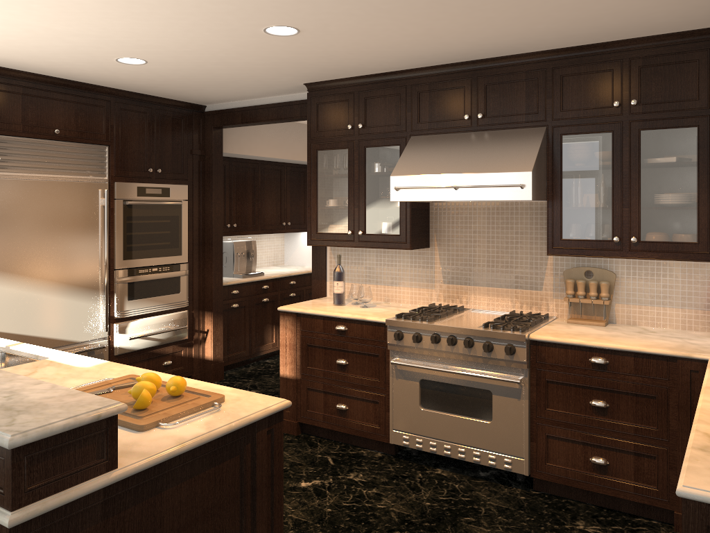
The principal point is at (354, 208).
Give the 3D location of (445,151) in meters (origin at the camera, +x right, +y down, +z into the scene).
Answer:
(0.59, -0.37, 3.96)

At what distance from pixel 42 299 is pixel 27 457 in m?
3.30

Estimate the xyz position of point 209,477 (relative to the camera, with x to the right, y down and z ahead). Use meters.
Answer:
(-0.48, 0.88, 2.01)

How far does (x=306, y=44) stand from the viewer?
360 cm

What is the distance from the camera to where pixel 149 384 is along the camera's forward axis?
2.20 m

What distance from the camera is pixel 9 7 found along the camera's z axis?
295cm

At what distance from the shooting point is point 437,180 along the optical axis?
12.5 feet

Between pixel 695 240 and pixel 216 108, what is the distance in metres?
4.07

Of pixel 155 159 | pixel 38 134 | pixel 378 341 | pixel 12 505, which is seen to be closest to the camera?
pixel 12 505

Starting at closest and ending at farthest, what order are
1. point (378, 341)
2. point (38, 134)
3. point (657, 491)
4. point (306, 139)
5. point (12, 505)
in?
point (12, 505) < point (657, 491) < point (378, 341) < point (38, 134) < point (306, 139)

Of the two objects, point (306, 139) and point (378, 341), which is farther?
point (306, 139)

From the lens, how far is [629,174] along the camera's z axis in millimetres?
3497

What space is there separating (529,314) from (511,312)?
4.9 inches

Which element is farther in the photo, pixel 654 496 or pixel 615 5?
pixel 654 496

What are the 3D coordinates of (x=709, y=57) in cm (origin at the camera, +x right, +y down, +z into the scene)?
(190, -81, 328)

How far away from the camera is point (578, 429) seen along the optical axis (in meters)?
3.35

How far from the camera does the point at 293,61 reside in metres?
4.02

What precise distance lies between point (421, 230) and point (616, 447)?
72.1 inches

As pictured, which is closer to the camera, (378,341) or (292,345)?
(378,341)

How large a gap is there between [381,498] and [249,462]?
1562mm

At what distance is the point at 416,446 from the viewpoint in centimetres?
386

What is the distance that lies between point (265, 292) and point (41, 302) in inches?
95.5

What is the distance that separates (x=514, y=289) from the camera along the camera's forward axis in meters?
4.16
